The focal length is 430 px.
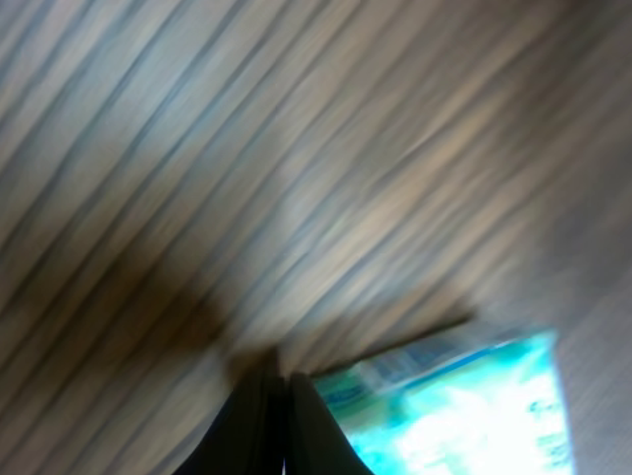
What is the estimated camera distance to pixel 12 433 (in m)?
0.099

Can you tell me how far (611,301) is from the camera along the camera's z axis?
15.6cm

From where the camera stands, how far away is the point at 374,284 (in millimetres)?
127

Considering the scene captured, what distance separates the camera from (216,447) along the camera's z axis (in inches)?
2.34

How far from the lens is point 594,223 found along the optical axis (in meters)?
0.150

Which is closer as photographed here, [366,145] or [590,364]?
[366,145]

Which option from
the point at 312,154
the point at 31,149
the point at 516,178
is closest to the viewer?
the point at 31,149

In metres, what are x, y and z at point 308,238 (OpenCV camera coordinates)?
(-0.002, 0.000, 0.119)

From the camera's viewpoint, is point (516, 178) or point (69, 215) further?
point (516, 178)

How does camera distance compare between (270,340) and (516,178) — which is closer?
(270,340)

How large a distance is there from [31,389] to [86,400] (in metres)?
0.013

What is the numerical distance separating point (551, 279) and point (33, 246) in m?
0.153

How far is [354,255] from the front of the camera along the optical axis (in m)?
0.124

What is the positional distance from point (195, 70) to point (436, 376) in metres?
0.096

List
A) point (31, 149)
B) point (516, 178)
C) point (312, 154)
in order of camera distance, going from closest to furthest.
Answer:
point (31, 149) → point (312, 154) → point (516, 178)

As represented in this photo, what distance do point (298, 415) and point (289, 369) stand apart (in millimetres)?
51

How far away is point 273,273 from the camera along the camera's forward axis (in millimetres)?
117

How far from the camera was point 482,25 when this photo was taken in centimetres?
12.9

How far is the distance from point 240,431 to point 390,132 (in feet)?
0.293

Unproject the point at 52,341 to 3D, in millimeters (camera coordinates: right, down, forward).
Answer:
(-65, 26, 100)

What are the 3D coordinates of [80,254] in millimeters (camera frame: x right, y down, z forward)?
(-58, 4, 100)

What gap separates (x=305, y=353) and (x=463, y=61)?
95 mm

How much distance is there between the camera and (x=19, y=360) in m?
0.098
